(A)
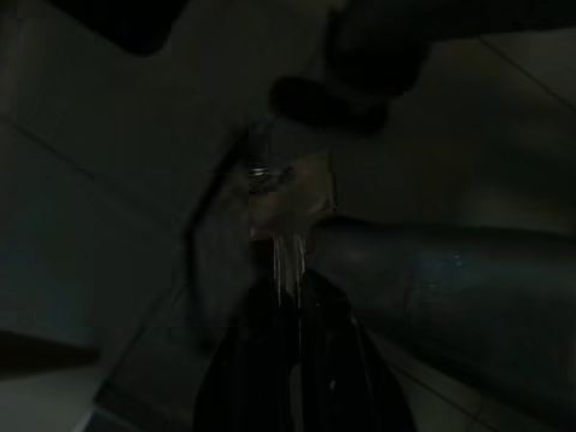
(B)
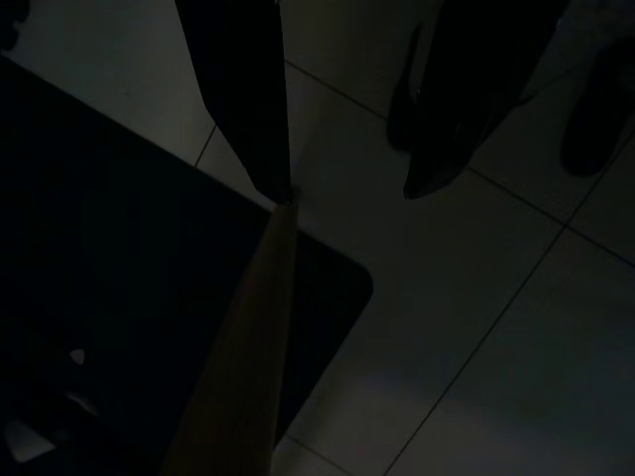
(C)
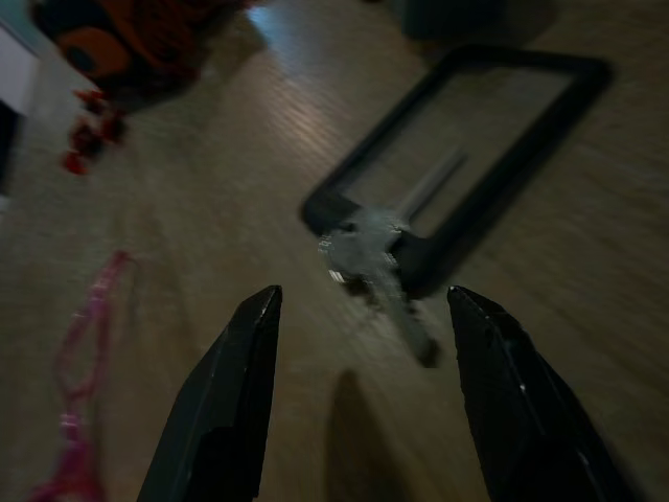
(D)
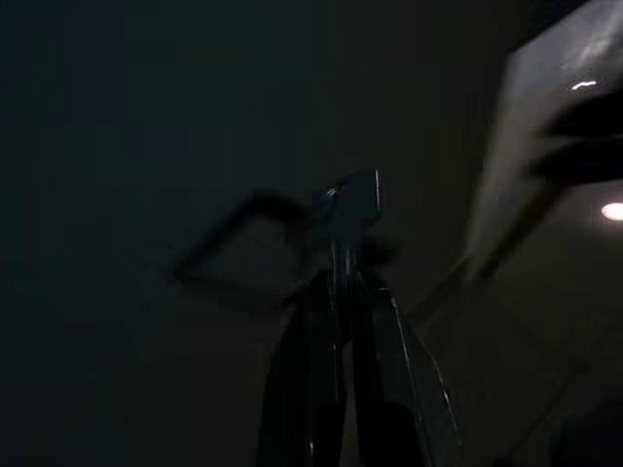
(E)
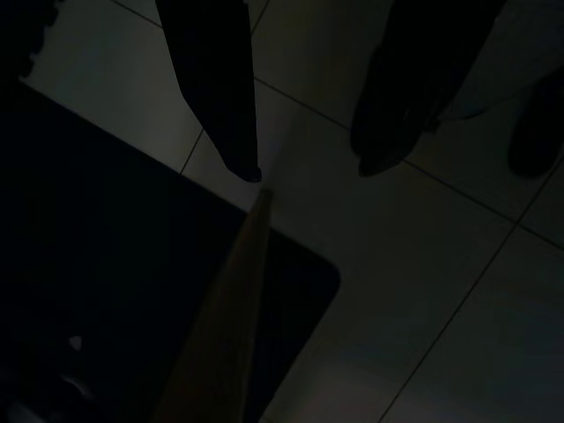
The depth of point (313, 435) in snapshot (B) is 30 inches.
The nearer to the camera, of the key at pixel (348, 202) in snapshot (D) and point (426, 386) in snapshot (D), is point (426, 386) in snapshot (D).
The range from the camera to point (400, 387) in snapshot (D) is 3 inches.
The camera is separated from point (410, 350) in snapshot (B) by 28 inches.
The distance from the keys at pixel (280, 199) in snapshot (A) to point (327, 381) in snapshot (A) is 2 inches.
